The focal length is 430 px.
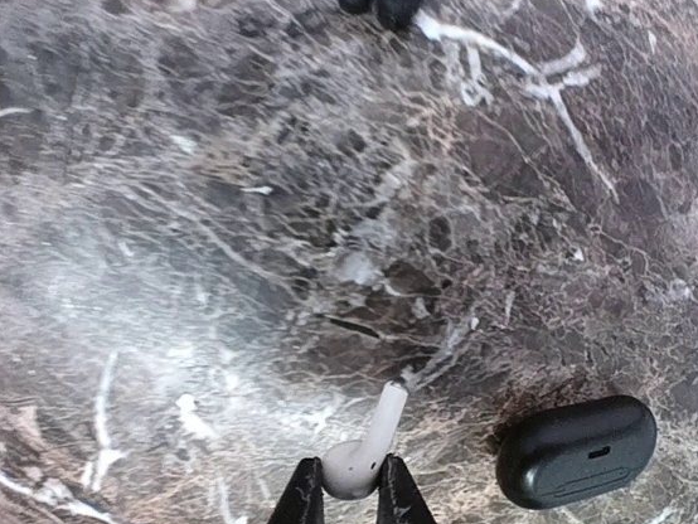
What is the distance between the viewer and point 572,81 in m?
0.130

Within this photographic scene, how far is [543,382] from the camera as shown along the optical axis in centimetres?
14.2

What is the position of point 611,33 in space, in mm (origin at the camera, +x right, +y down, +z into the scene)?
(100, -87, 128)

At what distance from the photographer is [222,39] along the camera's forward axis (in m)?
0.125

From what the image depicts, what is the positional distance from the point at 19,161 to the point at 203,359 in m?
0.104

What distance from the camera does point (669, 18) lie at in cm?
12.7

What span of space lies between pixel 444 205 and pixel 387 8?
6.5 centimetres

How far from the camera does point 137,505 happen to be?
14.4 centimetres

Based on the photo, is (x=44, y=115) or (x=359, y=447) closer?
(x=359, y=447)

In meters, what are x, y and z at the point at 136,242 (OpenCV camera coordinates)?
(-0.071, -0.006, 0.132)

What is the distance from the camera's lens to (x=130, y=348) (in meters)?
0.137

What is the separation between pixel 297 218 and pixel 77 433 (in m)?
0.124

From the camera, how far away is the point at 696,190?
0.136 m

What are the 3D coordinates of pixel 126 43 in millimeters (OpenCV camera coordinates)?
(-78, -76, 124)

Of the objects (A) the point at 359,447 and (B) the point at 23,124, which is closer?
(A) the point at 359,447

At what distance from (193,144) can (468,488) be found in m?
0.158

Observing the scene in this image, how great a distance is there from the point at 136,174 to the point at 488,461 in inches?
6.37

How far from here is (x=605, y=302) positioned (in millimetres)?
140

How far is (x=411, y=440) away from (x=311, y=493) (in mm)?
78

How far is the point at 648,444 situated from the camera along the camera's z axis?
0.124 metres
